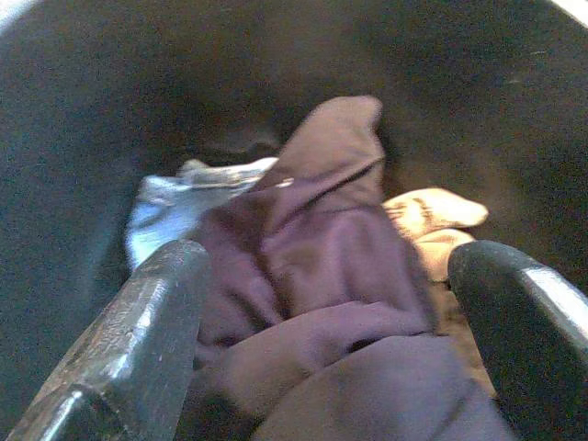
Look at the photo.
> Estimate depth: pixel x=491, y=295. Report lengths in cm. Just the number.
8.4
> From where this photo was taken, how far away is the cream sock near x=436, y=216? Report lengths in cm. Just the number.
26.6
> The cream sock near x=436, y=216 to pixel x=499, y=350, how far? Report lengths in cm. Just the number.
19.8
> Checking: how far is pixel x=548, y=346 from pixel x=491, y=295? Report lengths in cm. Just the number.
1.9
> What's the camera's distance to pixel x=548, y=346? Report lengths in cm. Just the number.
6.5
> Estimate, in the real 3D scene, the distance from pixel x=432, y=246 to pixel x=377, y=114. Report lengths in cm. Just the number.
10.2
